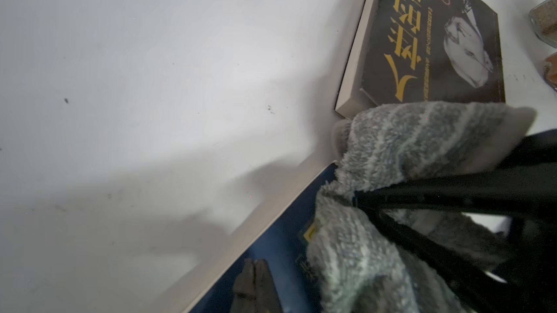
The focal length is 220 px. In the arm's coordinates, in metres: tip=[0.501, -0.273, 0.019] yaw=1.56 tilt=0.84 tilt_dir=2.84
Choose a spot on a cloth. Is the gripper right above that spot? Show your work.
Cloth: pixel (399, 143)
Spot straight below the gripper: (246, 265)
Error right in the picture ≈ 0.056 m
Error up in the picture ≈ 0.049 m
Picture right, in the arm's axes = (cos(yaw), sin(yaw)) = (cos(1.56), sin(1.56)) = (0.011, 1.000)
Picture up, in the arm's axes = (-sin(yaw), cos(yaw)) = (-1.000, 0.011)
Move = error right * picture right + error up * picture up = 0.056 * (0.011, 1.000) + 0.049 * (-1.000, 0.011) = (-0.048, 0.057) m
Goal = tip + move = (0.501, -0.273) + (-0.048, 0.057) = (0.453, -0.216) m
Distance to move = sqrt((-0.048)^2 + 0.057^2) = 0.075 m
Lined up (within 0.02 m)? 0.075 >= 0.02, so no
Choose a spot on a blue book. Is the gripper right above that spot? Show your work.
Blue book: pixel (283, 225)
Spot straight below the gripper: (246, 265)
Error right in the picture ≈ 0.018 m
Error up in the picture ≈ 0.017 m
Picture right, in the arm's axes = (cos(yaw), sin(yaw)) = (cos(1.56), sin(1.56)) = (0.011, 1.000)
Picture up, in the arm's axes = (-sin(yaw), cos(yaw)) = (-1.000, 0.011)
Move = error right * picture right + error up * picture up = 0.018 * (0.011, 1.000) + 0.017 * (-1.000, 0.011) = (-0.017, 0.018) m
Goal = tip + move = (0.501, -0.273) + (-0.017, 0.018) = (0.484, -0.255) m
Distance to move = sqrt((-0.017)^2 + 0.018^2) = 0.025 m
Lined up (within 0.02 m)? 0.025 >= 0.02, so no
